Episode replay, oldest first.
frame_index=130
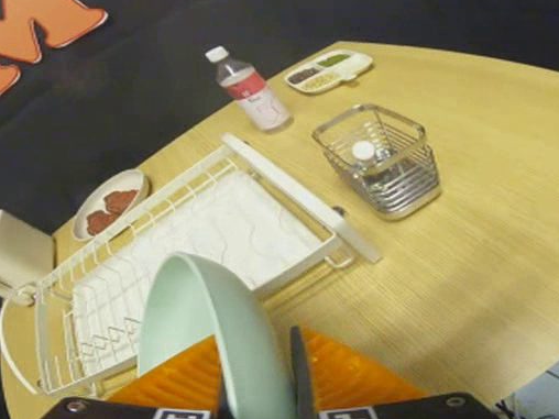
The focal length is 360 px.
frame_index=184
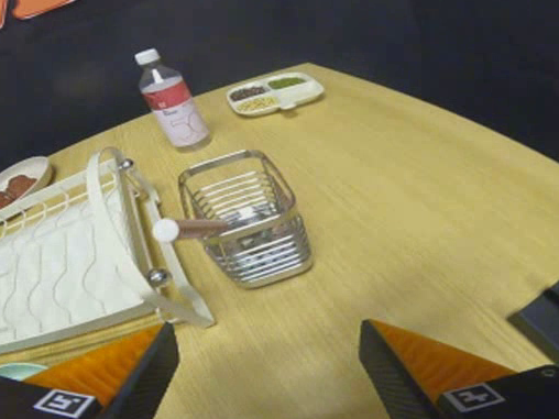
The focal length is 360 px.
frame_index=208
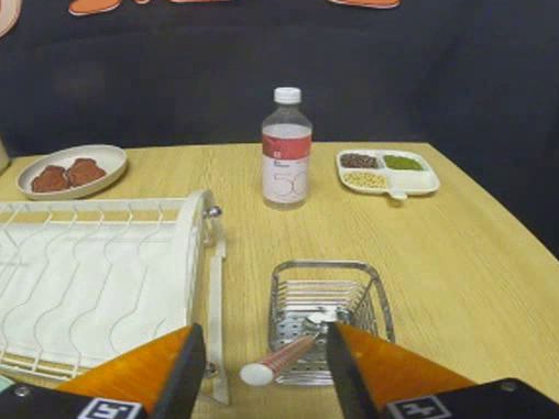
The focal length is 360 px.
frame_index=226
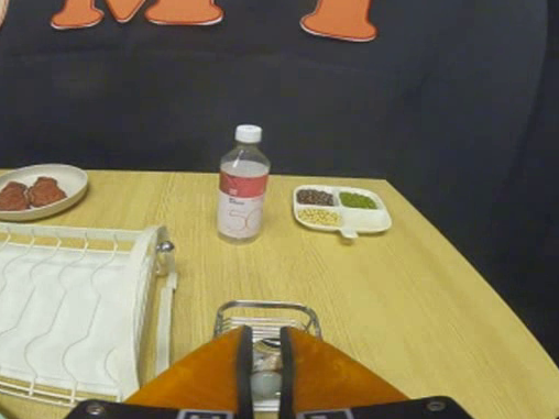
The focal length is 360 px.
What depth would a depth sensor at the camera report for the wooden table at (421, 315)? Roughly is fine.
The wooden table at (421, 315) sits about 39 cm away.
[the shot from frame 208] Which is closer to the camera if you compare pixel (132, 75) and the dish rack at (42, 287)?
Looks like the dish rack at (42, 287).
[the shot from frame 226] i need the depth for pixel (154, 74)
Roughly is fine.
61 cm, roughly.
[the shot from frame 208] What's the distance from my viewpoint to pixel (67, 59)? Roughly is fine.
It's roughly 58 cm from the lens.
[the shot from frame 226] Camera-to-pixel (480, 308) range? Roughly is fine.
The camera is 41 cm from pixel (480, 308).
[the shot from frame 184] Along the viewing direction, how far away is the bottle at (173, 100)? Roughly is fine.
Approximately 45 cm.
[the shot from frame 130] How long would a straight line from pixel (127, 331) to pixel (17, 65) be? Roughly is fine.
Around 66 cm, point to point.
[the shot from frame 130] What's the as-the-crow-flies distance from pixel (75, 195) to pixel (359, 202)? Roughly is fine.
They're about 71 cm apart.
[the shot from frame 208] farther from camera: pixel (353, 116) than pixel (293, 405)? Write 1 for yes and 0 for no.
1
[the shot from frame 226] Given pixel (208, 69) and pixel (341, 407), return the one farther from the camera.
pixel (208, 69)
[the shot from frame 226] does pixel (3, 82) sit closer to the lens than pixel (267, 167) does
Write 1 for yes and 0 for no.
0
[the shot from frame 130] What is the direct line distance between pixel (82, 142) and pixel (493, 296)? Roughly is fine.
Around 82 cm.
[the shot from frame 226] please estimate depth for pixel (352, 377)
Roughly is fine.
Around 10 cm.
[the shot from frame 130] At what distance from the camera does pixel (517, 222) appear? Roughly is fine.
Around 26 cm.
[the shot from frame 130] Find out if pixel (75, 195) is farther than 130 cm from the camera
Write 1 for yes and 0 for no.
0
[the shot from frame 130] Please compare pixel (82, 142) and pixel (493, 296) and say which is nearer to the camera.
That's pixel (493, 296).
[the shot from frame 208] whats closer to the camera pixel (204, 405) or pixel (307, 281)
Going with pixel (204, 405).
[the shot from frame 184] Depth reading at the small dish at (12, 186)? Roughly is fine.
Its depth is about 52 cm.
